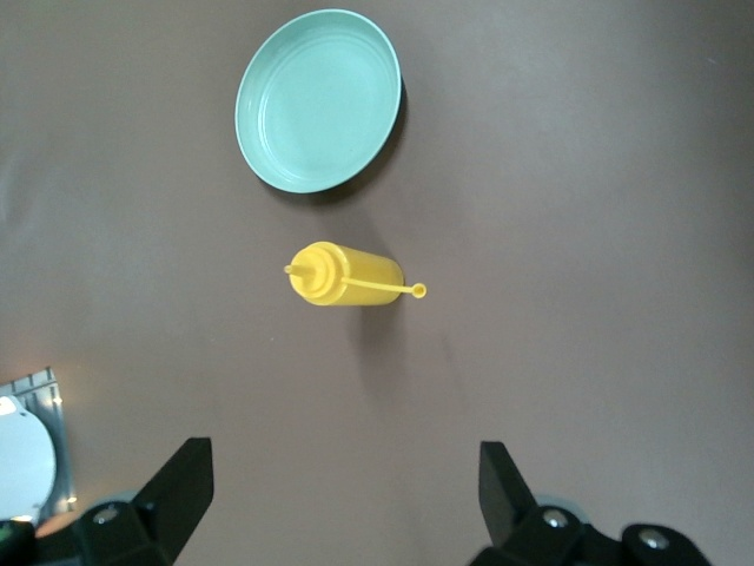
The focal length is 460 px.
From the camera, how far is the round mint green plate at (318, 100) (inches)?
Approximately 19.8 inches

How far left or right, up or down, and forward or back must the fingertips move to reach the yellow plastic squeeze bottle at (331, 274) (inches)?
Left 0.9 inches, then up 1.9 inches, then forward 6.6 inches

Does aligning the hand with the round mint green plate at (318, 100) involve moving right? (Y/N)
N

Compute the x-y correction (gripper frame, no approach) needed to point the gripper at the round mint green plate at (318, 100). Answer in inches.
Left 2.1 inches, then up 8.8 inches

